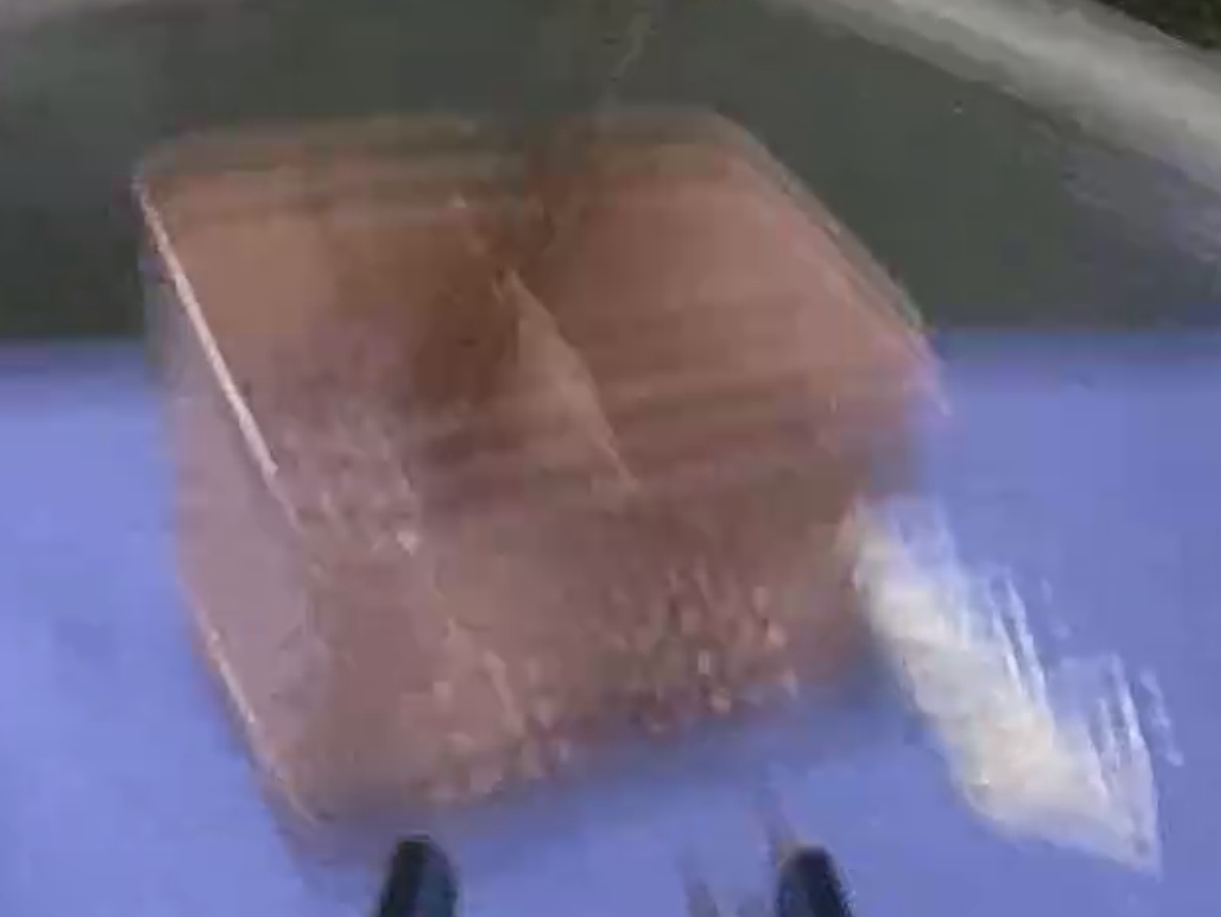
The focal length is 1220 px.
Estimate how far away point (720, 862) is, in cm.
28.2
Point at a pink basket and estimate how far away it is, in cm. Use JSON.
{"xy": [560, 483], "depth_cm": 22.2}
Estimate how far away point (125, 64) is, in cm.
61.2
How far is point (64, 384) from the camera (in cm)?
38.8
